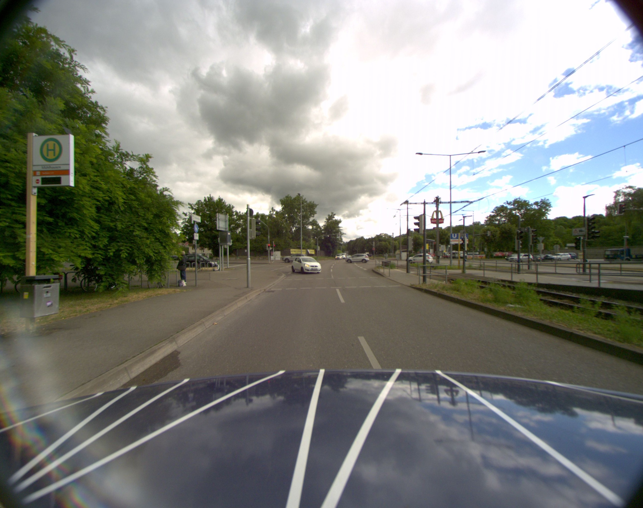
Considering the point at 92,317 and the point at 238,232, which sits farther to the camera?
the point at 238,232

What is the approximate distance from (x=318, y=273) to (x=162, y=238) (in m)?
12.4

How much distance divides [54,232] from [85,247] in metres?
1.00

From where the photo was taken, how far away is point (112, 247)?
720cm

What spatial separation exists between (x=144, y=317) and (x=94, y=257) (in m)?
3.01

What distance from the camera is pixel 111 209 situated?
286 inches

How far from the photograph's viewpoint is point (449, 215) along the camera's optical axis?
82.3 ft

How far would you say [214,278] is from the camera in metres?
16.0

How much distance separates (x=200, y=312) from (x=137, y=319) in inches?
52.8

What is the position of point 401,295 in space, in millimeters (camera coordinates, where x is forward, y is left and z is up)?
(9180, -3226, -1577)

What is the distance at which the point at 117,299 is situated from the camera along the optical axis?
7.02 m

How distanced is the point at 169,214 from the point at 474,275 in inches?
714

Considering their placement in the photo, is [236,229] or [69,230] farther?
[236,229]

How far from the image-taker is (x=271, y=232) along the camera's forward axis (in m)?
53.8

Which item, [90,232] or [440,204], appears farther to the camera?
[440,204]

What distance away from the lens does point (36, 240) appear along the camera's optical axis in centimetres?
522

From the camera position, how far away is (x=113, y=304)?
21.8ft

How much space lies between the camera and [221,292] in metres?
9.74

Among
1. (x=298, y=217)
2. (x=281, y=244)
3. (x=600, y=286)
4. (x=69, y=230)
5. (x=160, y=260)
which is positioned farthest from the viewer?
(x=298, y=217)

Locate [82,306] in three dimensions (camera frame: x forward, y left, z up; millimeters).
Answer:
(6508, 6933, -1445)

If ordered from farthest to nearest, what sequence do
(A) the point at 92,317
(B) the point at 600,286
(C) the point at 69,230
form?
(B) the point at 600,286, (C) the point at 69,230, (A) the point at 92,317

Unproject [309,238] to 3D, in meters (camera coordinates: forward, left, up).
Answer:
(57.35, 3.42, 4.56)

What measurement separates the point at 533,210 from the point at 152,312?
79.8 metres
